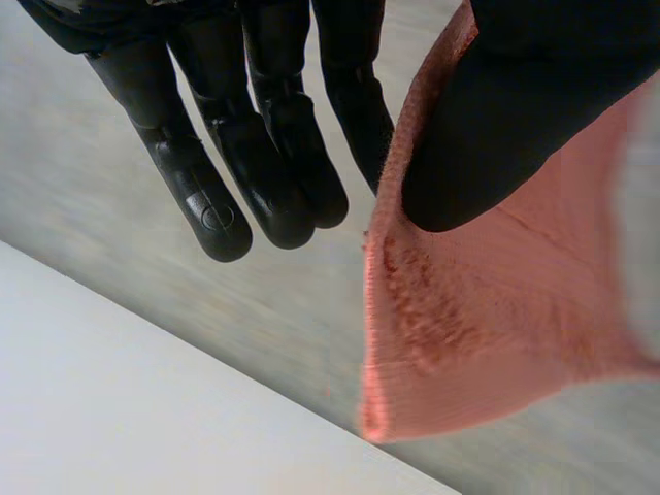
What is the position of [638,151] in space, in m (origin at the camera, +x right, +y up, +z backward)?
(0.368, 0.120, -0.480)

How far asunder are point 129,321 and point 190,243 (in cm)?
16.3

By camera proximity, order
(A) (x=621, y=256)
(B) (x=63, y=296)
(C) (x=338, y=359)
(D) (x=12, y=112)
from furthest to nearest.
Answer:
(D) (x=12, y=112) → (B) (x=63, y=296) → (C) (x=338, y=359) → (A) (x=621, y=256)

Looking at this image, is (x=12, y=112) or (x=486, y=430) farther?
(x=12, y=112)

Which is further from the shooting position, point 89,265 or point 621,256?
point 89,265

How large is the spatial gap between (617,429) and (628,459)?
0.035 meters

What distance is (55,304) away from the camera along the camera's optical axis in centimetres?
63.8

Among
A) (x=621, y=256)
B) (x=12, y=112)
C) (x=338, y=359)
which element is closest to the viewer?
(x=621, y=256)

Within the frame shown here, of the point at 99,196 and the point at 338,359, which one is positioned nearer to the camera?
the point at 338,359

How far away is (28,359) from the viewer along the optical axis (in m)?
0.525

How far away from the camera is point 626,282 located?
479 mm

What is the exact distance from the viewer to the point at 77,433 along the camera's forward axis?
46.2cm

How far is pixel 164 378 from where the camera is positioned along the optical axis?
570mm

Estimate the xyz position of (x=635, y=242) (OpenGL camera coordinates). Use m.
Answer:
(0.363, 0.010, -0.478)

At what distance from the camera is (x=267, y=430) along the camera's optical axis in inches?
20.84

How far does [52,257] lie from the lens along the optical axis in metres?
0.728

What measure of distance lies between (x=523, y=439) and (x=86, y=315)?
65.9 cm

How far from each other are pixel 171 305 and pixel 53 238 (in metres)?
0.279

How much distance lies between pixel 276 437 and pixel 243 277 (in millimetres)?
233

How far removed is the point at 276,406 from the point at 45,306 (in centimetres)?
39.6

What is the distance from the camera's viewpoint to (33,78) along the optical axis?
752 mm

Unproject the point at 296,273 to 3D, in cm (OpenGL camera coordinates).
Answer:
(-5.1, -3.3, -59.6)

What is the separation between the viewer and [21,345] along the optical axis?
21.25 inches
